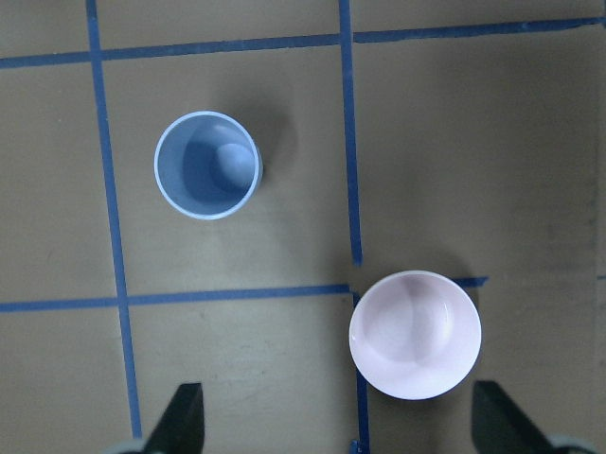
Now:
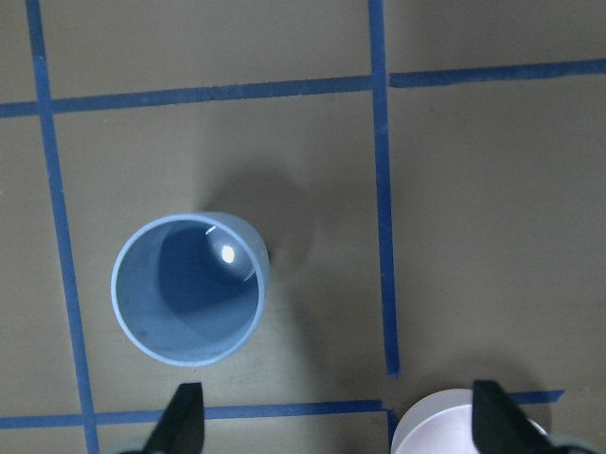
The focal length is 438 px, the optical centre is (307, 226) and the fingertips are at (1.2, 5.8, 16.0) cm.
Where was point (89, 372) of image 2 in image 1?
[124, 262]
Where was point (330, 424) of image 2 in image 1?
[309, 303]
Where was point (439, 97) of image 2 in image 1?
[391, 50]
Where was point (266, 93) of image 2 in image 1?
[262, 46]
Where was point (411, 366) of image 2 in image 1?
[371, 257]
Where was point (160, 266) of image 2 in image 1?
[184, 166]
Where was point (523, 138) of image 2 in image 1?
[453, 82]
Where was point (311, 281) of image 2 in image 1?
[295, 189]
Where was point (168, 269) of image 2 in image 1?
[188, 172]
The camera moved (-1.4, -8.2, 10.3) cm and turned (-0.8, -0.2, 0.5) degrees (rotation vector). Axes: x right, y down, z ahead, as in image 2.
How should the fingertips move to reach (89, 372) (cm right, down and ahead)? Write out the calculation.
Same point in image 1: (124, 262)
Lens distortion: small
Corrected for the turn = (124, 262) rotated by (0.8, 0.2, -0.5) degrees = (126, 257)
Disparity in y = 257 - 372 = -115 px
Pixels from centre = 257 - 226 = 31 px
Depth = (focal length · move down - pixels from centre · move ahead) / disparity = (438 · (-8.2) - 31 · 10.3) / (-115) = (-3591.6 - 319.3) / (-115) = -3910.9 / (-115) = 34.0 cm
Right of the camera = (x - centre x) · depth / focal length = (89 - 307) · 34.0 / 438 = -16.9 cm
Down from the camera = (y - centre y) · depth / focal length = (372 - 226) · 34.0 / 438 = 11.3 cm
From the fingertips = (right, down, depth) - fingertips = (-16.9, 11.3, 34.0) - (1.2, 5.8, 16.0) = (-18.1, 5.5, 18.0) cm
Is that point where the fingertips would close? no
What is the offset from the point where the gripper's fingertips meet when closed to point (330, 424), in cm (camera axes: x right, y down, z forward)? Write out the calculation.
Same point in image 1: (309, 303)
Lens distortion: small
Corrected for the turn = (309, 303) rotated by (0.8, 0.2, -0.5) degrees = (311, 297)
Disparity in y = 297 - 424 = -127 px
Pixels from centre = 297 - 226 = 71 px
Depth = (focal length · move down - pixels from centre · move ahead) / disparity = (438 · (-8.2) - 71 · 10.3) / (-127) = (-3591.6 - 731.3) / (-127) = -4322.9 / (-127) = 34.0 cm
Right of the camera = (x - centre x) · depth / focal length = (330 - 307) · 34.0 / 438 = 1.8 cm
Down from the camera = (y - centre y) · depth / focal length = (424 - 226) · 34.0 / 438 = 15.4 cm
From the fingertips = (right, down, depth) - fingertips = (1.8, 15.4, 34.0) - (1.2, 5.8, 16.0) = (0.6, 9.6, 18.0) cm
Is that point where the fingertips would close? no
